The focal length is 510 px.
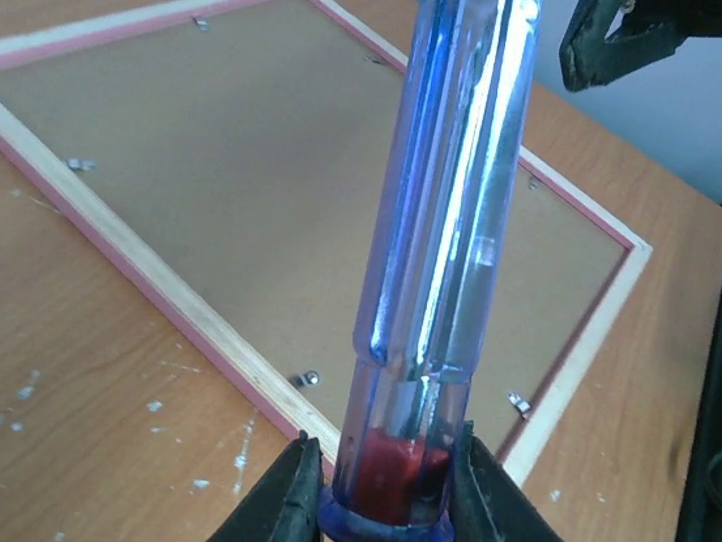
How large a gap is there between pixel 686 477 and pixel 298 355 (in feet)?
0.909

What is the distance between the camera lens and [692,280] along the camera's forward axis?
458mm

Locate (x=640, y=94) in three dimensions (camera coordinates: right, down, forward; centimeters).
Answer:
(31.8, -20.1, 57.2)

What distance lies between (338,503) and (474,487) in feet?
0.060

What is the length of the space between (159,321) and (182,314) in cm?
2.1

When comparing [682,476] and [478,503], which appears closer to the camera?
[478,503]

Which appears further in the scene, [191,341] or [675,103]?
[675,103]

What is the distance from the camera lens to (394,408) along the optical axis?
0.076 metres

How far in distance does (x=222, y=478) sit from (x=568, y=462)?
0.682ft

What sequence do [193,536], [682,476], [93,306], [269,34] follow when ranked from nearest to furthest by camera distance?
1. [193,536]
2. [93,306]
3. [682,476]
4. [269,34]

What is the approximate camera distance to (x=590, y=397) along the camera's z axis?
1.134ft

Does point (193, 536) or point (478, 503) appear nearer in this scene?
point (478, 503)

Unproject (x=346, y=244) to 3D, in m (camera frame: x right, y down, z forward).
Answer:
(-0.010, -0.018, 0.360)

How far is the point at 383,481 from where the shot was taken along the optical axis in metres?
0.075

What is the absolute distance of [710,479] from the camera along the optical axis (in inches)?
12.86

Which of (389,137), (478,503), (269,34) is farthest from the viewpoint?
(269,34)

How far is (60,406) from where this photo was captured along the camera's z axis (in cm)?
24.9

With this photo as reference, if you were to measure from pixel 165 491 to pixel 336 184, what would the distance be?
239 mm

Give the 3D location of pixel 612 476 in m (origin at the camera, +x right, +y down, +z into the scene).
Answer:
(0.161, 0.130, 0.315)

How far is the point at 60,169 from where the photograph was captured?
31.0 centimetres

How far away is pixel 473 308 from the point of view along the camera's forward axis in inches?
3.08

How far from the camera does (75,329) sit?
27.3 cm

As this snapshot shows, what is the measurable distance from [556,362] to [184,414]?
248mm
